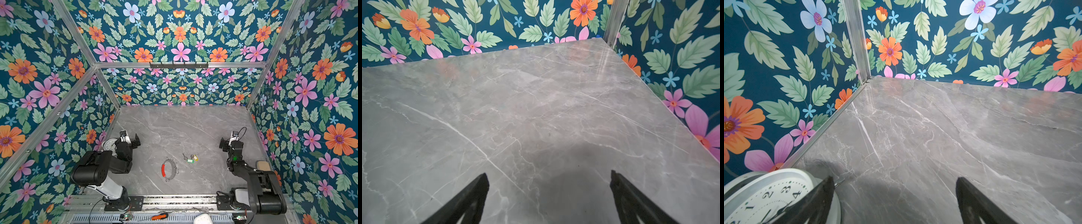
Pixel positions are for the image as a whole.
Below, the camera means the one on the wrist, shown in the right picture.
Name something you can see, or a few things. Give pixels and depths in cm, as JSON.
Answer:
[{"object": "white clock", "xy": [768, 195], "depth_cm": 13.1}]

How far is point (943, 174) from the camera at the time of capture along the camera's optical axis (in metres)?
0.188

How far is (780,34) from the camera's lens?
0.783ft

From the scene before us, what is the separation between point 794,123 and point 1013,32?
57.8 cm

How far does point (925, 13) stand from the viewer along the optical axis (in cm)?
35.3

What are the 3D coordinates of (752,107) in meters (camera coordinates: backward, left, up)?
(-0.214, 0.245, 0.009)

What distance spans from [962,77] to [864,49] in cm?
35.7

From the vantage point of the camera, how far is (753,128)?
0.217 metres

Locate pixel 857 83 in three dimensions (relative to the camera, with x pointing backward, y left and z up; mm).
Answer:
(-499, 155, 111)

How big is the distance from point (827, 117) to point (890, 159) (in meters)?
0.264

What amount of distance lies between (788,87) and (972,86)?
47.1cm

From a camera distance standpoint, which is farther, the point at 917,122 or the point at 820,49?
the point at 820,49

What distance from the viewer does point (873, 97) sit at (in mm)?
358

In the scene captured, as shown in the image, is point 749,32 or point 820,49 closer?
point 749,32

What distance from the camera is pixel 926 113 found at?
0.967ft

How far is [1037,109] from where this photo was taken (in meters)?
0.287

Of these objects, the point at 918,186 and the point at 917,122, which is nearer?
the point at 918,186

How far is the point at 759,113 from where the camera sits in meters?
0.222
